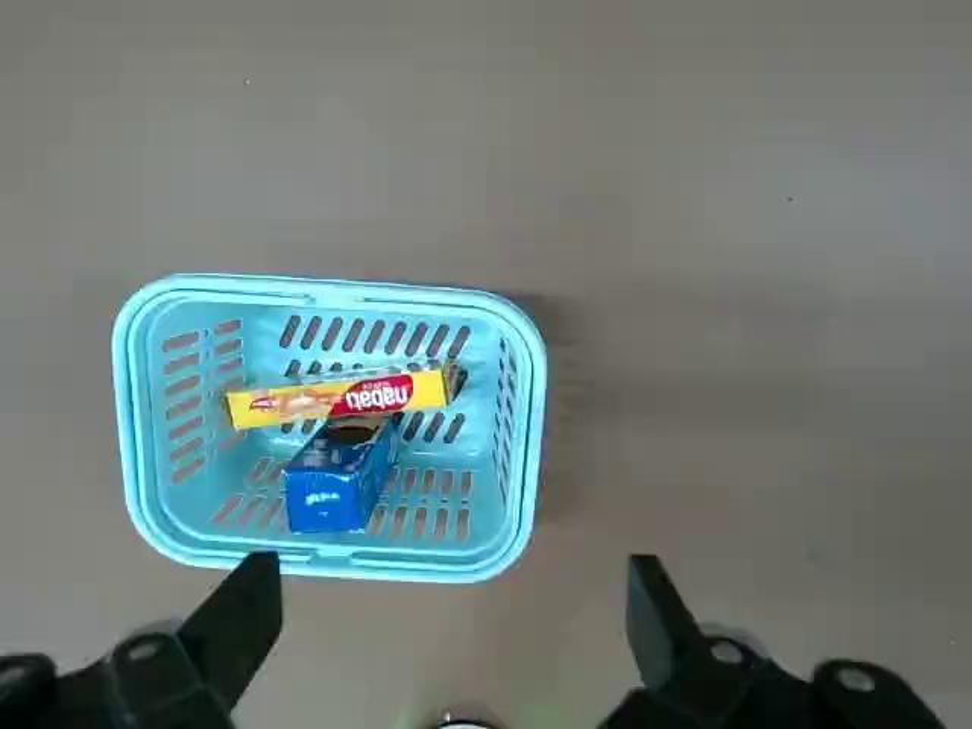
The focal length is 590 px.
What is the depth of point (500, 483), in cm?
53.6
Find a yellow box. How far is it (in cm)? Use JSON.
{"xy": [386, 388], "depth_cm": 52.2}
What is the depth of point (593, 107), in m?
0.56
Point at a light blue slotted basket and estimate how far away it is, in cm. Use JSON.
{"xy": [193, 337], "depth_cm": 50.5}
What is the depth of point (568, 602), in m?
0.68
